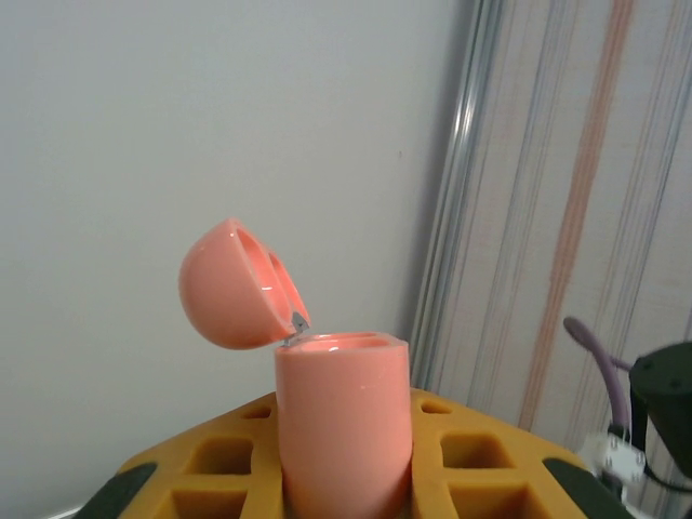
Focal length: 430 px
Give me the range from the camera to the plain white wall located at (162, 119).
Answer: Approx. 55 cm.
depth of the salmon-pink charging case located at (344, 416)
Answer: Approx. 6 cm.
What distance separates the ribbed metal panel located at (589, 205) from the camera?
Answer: Approx. 74 cm.
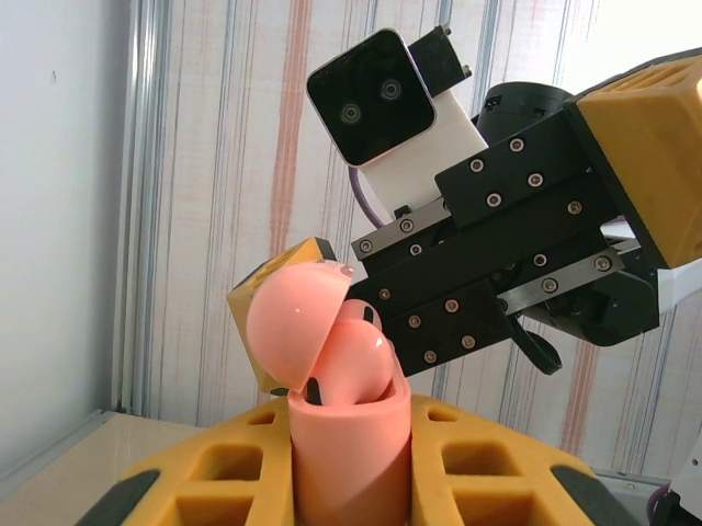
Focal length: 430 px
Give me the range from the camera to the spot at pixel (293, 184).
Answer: Approx. 72 cm.
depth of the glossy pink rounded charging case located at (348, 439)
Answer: Approx. 7 cm.
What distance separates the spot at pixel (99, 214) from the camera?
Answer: Approx. 75 cm.
